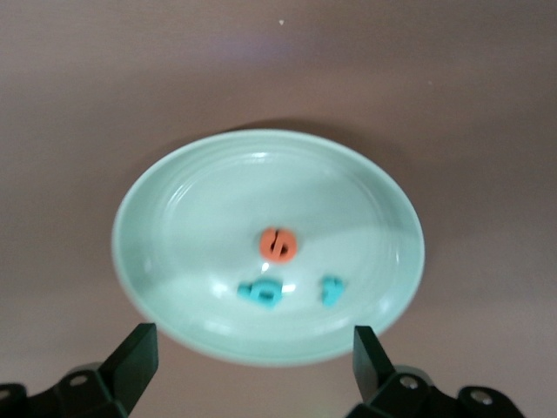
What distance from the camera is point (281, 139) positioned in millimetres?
181

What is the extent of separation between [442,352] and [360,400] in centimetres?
10.8

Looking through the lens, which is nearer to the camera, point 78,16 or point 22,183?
point 78,16

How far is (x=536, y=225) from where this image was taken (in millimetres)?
221

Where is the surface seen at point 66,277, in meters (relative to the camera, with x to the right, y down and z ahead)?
(-0.172, 0.054, 0.269)

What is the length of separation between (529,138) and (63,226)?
1.003 feet

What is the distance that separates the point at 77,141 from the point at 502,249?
0.947 feet

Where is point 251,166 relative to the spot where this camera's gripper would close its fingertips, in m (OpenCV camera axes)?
(-0.006, -0.086, 0.037)

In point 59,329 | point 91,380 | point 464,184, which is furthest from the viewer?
point 59,329

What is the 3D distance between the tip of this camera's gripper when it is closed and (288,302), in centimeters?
10.4

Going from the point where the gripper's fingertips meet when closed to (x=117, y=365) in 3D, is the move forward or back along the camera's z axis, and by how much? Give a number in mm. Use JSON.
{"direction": "back", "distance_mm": 49}

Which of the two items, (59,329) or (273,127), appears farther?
(59,329)

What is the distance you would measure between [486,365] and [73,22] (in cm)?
40.2

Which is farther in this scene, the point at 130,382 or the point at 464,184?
the point at 464,184

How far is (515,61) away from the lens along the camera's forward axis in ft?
0.550

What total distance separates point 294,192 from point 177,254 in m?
0.098

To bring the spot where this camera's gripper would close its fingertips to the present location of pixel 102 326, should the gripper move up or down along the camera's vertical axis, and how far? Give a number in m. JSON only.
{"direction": "down", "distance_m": 0.045}

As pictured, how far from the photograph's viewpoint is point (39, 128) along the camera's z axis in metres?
0.199

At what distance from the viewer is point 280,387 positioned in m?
0.346

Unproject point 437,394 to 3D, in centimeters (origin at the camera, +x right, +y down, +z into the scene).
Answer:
(4.9, 5.7, 10.4)

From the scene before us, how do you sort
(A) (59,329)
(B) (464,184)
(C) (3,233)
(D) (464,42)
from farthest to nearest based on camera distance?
(A) (59,329)
(C) (3,233)
(B) (464,184)
(D) (464,42)

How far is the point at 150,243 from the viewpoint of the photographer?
0.229m

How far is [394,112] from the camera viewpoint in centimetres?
18.4

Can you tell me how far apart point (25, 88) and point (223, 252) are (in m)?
0.151

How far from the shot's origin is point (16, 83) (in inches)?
7.26

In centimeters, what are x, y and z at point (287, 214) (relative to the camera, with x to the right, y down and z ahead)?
(0.5, 0.3, 22.1)

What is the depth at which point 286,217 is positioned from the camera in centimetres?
22.2
